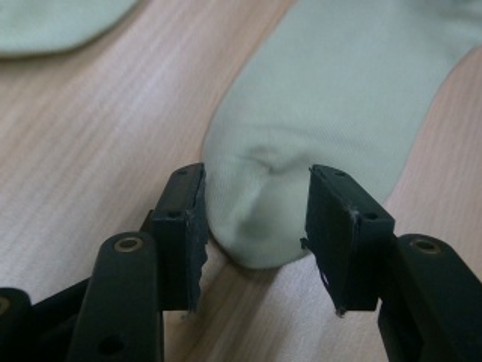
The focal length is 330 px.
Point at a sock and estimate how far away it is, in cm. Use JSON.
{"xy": [326, 103], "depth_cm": 13.7}
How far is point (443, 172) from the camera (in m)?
0.137
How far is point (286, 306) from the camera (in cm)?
11.2
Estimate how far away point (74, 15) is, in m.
0.134
